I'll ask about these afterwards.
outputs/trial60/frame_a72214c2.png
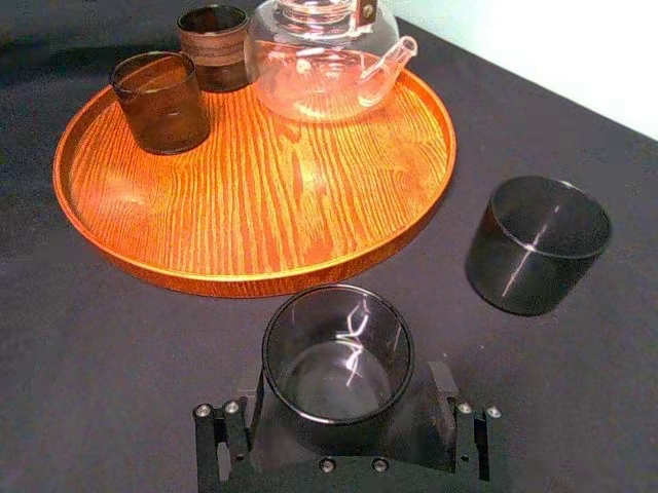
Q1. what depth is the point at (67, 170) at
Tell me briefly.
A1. The camera is 12.8 inches from the point at (67, 170).

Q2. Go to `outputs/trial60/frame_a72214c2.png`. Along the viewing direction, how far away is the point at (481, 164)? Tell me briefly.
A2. Somewhere near 13.2 inches.

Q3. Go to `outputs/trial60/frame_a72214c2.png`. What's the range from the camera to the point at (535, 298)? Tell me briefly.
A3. 9.3 inches from the camera.

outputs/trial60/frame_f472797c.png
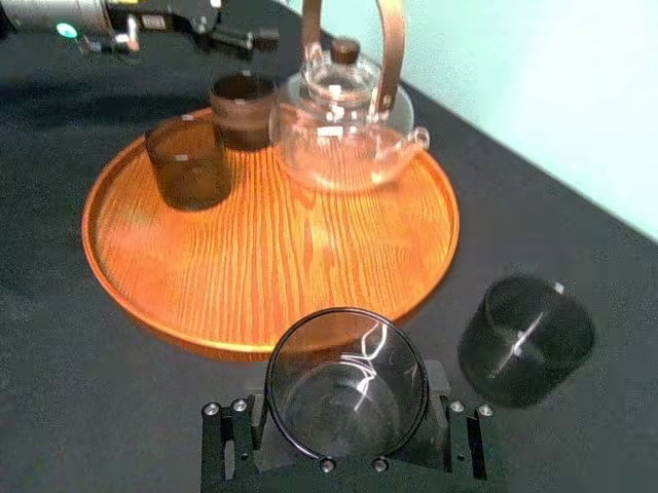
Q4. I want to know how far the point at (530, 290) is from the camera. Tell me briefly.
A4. Close to 11.0 inches.

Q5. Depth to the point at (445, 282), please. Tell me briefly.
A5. Depth: 13.0 inches.

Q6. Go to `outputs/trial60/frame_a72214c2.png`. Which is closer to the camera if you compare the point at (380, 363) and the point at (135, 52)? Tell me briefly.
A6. The point at (380, 363) is nearer.

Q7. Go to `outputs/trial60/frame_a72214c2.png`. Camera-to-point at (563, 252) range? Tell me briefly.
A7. It's about 10.4 inches away.

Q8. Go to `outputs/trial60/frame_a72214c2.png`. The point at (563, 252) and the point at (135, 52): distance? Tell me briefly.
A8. 19.6 inches

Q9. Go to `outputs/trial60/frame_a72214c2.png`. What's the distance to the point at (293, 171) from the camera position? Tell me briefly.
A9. Maybe 13.0 inches.

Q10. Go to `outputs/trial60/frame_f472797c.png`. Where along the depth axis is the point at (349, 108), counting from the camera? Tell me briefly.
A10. It's about 13.6 inches away.

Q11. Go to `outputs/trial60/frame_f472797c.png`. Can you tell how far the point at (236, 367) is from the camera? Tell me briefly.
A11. Looks like 10.8 inches.

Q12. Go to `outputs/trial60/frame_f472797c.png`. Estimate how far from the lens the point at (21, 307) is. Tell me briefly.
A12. 11.6 inches from the camera.

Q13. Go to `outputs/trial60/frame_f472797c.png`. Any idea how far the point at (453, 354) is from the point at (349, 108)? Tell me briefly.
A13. About 8.6 inches.

